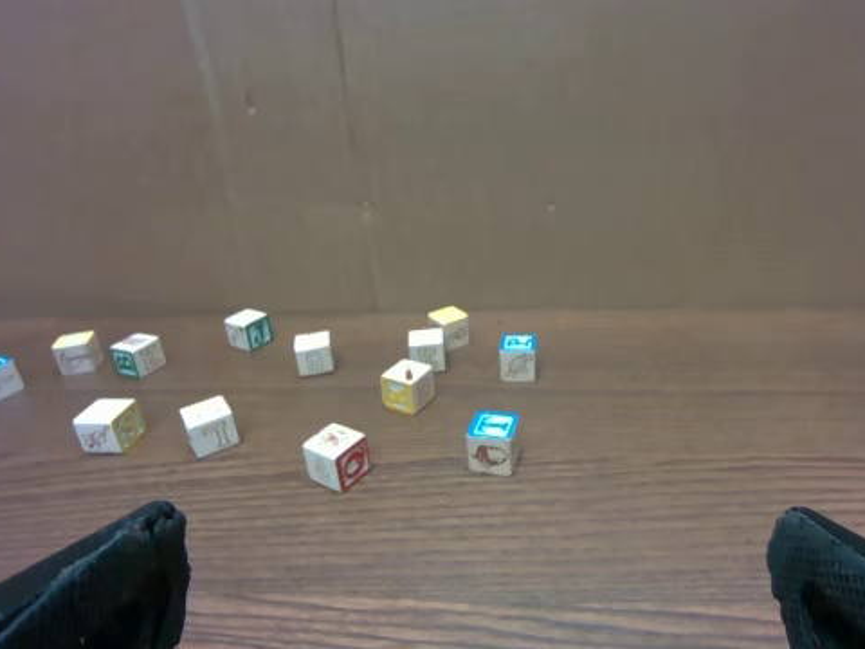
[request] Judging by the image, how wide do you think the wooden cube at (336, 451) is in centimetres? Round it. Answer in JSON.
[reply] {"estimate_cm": 5}
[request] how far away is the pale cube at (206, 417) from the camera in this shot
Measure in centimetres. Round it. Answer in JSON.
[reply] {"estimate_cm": 42}
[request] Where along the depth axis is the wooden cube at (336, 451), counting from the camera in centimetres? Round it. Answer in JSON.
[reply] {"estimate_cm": 38}
